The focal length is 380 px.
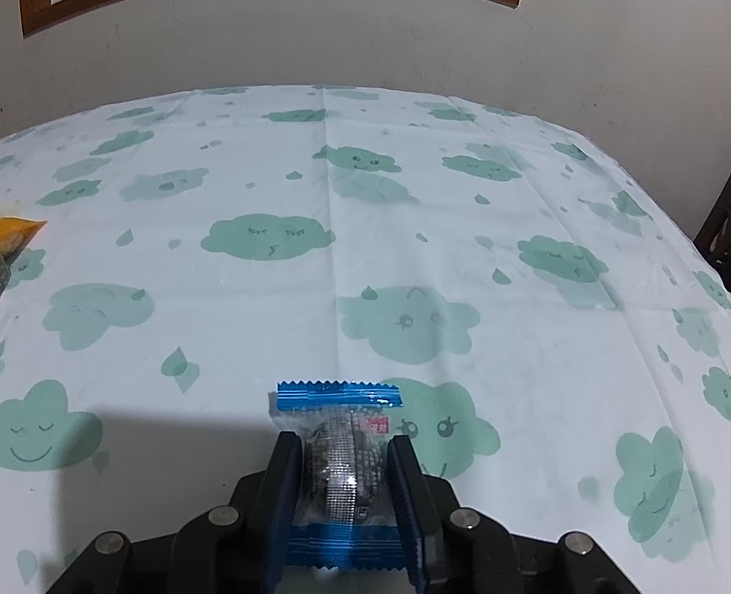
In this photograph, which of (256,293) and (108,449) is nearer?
(108,449)

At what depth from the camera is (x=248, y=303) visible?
169 millimetres

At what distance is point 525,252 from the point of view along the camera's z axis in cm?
22.7

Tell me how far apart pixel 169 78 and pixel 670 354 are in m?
1.266

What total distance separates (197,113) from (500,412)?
15.96 inches

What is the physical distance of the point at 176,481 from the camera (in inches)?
4.25

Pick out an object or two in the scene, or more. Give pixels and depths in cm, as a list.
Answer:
- blue-wrapped dark snack (343, 474): 9.4 cm

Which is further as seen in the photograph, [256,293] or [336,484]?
[256,293]

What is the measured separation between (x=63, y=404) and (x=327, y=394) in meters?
0.114

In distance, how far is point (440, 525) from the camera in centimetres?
6.8

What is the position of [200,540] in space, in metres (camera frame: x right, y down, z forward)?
(-0.032, 0.047, 0.058)

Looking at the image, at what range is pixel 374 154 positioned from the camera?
0.297 m

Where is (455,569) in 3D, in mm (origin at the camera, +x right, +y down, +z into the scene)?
(19, 52, 60)

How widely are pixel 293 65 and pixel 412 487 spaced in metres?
1.160

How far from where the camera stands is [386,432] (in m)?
0.110

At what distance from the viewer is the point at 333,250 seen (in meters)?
0.202

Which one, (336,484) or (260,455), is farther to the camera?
(260,455)

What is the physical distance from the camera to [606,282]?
22.0 cm
